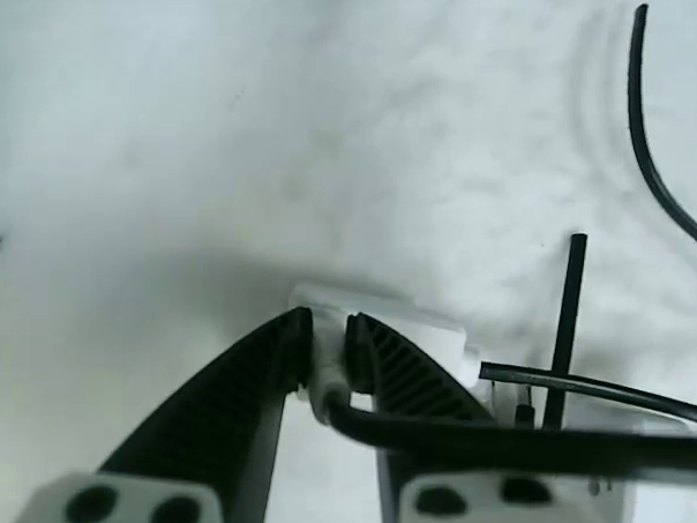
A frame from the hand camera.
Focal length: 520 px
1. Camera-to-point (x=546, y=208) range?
Looks like 17.8 cm.
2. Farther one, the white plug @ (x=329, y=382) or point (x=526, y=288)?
Point (x=526, y=288), by depth.
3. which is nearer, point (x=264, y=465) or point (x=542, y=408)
Point (x=264, y=465) is nearer.
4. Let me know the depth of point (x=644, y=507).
It's 14.5 cm away.
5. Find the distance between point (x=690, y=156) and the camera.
Point (x=690, y=156) sits about 19.3 cm away.
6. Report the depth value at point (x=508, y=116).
17.8 cm from the camera.
